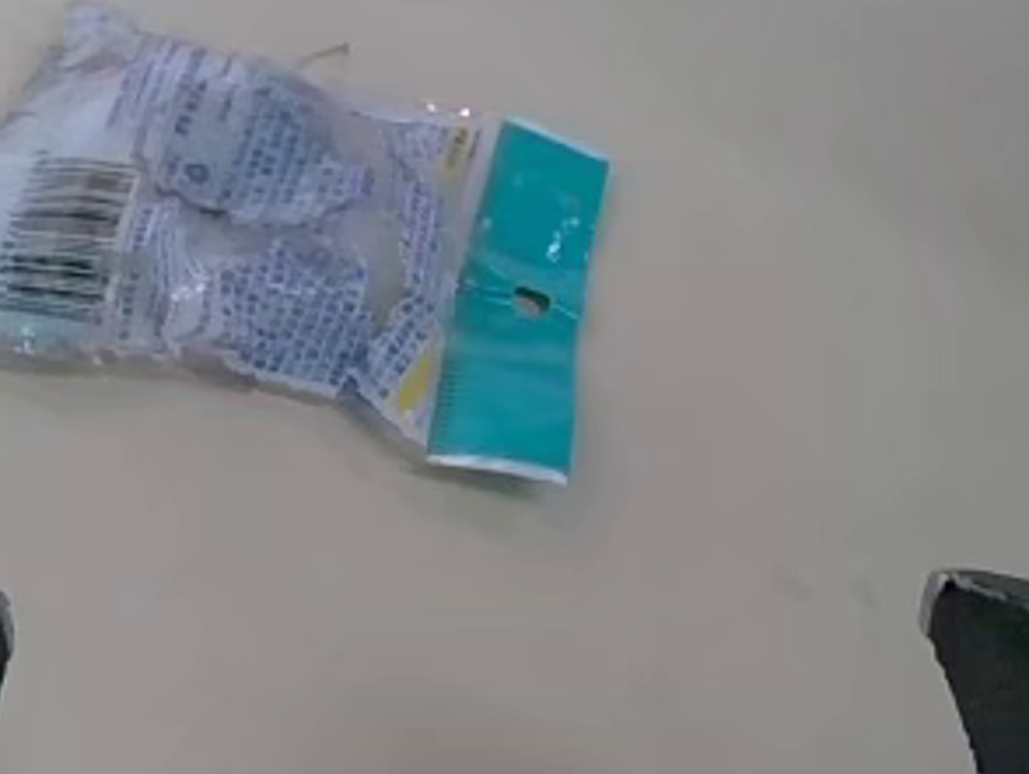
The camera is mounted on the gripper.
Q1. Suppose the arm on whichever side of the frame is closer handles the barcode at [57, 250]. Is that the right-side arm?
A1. no

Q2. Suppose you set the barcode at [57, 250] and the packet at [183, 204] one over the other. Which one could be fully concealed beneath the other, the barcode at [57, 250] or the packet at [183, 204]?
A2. the barcode

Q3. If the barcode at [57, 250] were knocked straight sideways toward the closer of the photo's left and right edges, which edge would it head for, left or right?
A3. left

